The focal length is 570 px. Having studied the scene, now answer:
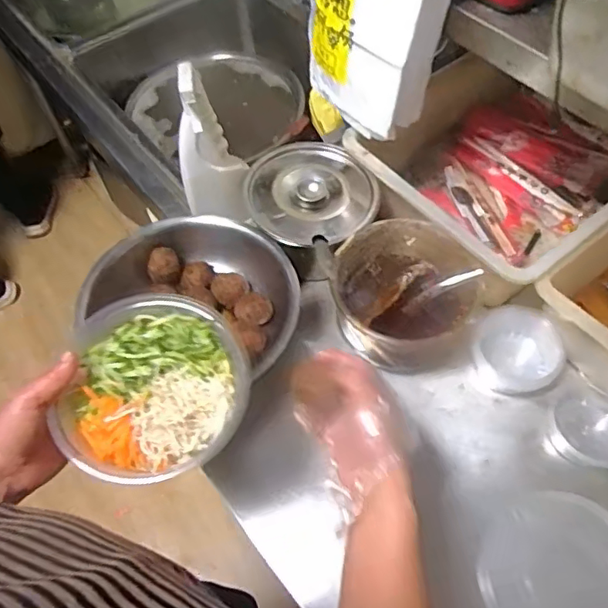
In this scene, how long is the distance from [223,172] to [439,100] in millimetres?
365

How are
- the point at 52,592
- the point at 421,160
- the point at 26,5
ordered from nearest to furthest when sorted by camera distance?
the point at 52,592
the point at 421,160
the point at 26,5

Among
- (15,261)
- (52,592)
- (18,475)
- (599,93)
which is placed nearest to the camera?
(52,592)

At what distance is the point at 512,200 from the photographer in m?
0.839

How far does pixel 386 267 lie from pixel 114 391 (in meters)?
0.377

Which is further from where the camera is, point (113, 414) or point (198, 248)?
point (198, 248)

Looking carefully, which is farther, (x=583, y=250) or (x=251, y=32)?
(x=251, y=32)

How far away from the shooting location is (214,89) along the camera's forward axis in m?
1.282

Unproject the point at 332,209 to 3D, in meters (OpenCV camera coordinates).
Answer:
(0.038, -0.123, 0.738)

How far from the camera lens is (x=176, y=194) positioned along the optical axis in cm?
90.8

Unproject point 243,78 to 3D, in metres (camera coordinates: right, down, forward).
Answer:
(-0.135, -0.503, 1.260)

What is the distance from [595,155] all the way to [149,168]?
0.686 m

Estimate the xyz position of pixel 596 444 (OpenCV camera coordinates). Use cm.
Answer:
(33.6, 16.1, 65.0)

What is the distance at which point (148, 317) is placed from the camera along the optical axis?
1.707ft

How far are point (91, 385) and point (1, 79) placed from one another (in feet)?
4.906

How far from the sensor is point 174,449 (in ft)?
1.525

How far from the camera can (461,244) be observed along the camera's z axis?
2.270ft

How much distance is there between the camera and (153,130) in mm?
1178

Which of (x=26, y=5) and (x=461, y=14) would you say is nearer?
(x=461, y=14)

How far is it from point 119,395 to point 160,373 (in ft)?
0.130

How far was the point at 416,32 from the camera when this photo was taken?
23.45 inches

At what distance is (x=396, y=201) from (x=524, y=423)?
0.314 metres

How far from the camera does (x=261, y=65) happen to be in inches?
48.61
